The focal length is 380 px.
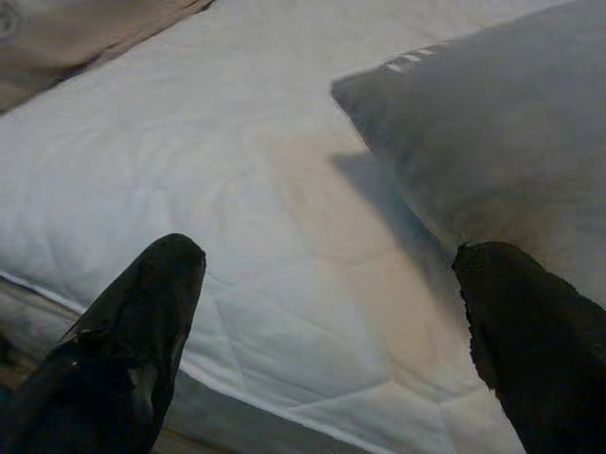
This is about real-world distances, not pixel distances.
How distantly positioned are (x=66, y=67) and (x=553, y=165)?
60.8cm

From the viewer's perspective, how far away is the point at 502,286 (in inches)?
3.16

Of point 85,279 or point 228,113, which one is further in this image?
point 228,113

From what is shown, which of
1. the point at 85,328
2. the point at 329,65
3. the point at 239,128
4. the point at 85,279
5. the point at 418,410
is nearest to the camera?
the point at 85,328

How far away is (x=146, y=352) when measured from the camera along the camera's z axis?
0.06 meters

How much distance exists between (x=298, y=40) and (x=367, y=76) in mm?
384

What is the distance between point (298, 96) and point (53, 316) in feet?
1.22

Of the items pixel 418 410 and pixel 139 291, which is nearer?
pixel 139 291

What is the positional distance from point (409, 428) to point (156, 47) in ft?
2.03

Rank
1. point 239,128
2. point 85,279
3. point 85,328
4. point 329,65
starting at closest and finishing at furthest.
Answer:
point 85,328 < point 85,279 < point 239,128 < point 329,65

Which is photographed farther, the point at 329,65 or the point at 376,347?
the point at 329,65

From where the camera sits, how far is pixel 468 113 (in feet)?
0.78

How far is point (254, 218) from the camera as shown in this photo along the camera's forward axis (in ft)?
1.13

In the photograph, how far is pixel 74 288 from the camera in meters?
0.34

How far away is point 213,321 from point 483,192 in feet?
0.70

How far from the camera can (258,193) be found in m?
0.37

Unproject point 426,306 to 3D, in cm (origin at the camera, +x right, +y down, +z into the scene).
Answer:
(9.4, 6.2, 29.1)

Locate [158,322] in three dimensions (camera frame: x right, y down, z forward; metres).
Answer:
(-0.026, 0.018, 0.070)

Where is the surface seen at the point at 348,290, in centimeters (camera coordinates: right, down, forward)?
(3.6, 5.2, 30.0)

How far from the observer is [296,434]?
1.065 ft

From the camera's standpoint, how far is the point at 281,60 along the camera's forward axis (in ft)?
1.91

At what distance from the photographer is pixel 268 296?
0.989 ft

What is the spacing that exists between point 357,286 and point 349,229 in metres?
0.06
